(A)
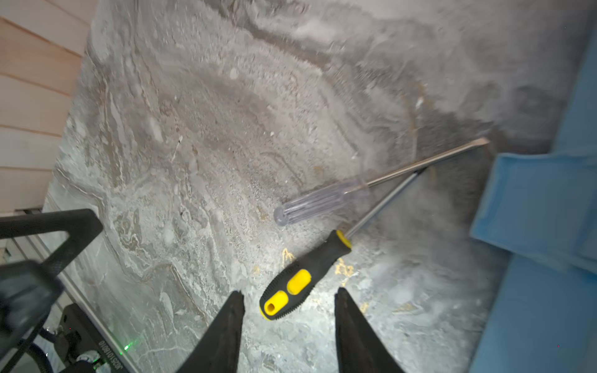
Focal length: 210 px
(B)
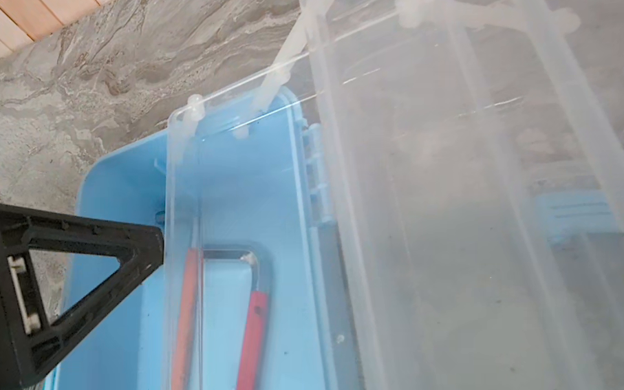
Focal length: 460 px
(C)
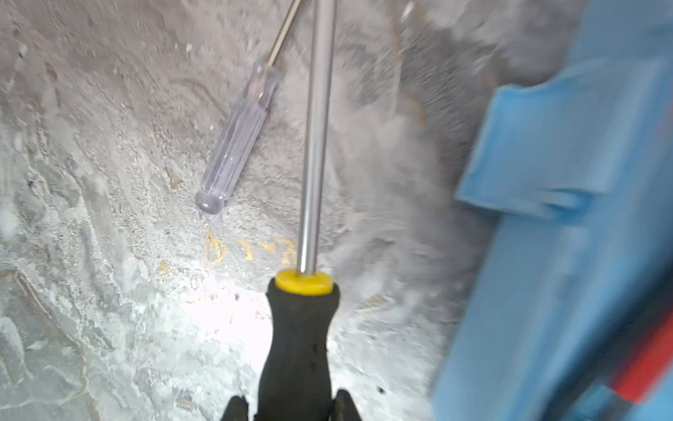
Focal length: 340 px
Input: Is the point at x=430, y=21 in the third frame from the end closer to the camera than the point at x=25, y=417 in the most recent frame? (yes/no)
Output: yes
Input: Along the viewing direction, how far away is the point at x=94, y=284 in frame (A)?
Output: approx. 277 millimetres
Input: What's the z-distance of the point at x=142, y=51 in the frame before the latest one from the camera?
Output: approx. 441 millimetres
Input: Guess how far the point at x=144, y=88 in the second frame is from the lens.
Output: approx. 413 millimetres
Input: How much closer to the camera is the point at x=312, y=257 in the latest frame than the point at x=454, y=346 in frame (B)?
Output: 150 millimetres
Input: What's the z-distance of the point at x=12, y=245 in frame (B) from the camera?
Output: approx. 149 millimetres
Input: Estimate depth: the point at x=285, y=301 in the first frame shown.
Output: approx. 150 millimetres
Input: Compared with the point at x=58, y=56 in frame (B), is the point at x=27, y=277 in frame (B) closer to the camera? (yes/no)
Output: yes
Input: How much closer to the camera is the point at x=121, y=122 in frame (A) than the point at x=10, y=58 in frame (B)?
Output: 303 millimetres
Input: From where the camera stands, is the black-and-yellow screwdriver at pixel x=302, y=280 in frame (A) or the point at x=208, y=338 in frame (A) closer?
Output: the point at x=208, y=338 in frame (A)
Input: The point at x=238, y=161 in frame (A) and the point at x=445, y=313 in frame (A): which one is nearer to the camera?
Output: the point at x=445, y=313 in frame (A)
